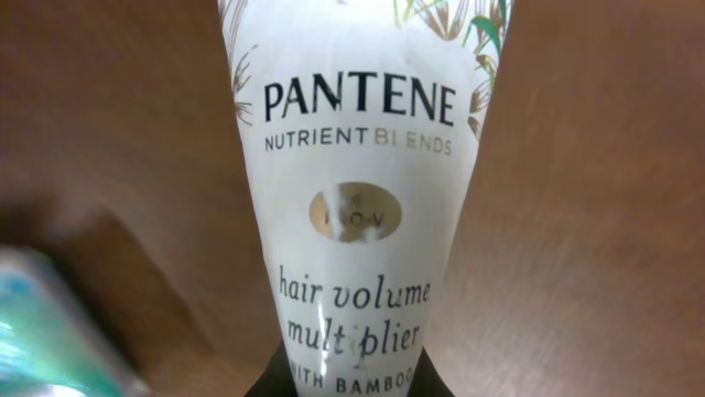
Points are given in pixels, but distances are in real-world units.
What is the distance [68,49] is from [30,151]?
0.142 feet

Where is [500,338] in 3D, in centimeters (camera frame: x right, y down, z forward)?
(6.4, 5.9, 15.0)

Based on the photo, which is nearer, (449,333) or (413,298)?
(413,298)

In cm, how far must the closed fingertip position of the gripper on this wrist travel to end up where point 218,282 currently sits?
7.4

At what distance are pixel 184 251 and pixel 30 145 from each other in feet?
0.242

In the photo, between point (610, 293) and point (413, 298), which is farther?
point (610, 293)

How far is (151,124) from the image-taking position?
0.461 feet

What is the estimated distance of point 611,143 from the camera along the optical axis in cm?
14.5

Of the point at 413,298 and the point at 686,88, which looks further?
the point at 686,88

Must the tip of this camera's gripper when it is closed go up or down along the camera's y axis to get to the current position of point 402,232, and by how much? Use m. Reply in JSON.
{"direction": "up", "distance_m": 0.029}

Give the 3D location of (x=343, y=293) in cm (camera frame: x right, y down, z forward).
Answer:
(-0.1, 1.5, 5.6)

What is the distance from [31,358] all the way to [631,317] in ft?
0.756

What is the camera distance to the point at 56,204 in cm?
14.3

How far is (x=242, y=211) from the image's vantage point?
0.473ft

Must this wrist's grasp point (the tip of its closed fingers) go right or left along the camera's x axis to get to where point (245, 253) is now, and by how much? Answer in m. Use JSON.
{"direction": "left", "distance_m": 0.042}

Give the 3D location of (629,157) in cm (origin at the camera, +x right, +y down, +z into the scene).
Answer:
(11.5, -1.6, 14.5)

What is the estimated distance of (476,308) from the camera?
14.9cm

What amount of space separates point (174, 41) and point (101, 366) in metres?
0.128

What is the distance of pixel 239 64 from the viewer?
61mm

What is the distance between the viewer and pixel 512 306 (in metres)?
0.149

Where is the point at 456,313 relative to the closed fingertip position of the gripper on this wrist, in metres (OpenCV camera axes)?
(0.045, 0.014, 0.054)

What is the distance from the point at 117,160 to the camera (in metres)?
0.142

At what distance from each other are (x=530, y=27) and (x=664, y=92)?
62 millimetres

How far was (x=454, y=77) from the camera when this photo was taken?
0.194ft

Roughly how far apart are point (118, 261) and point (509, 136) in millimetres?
167
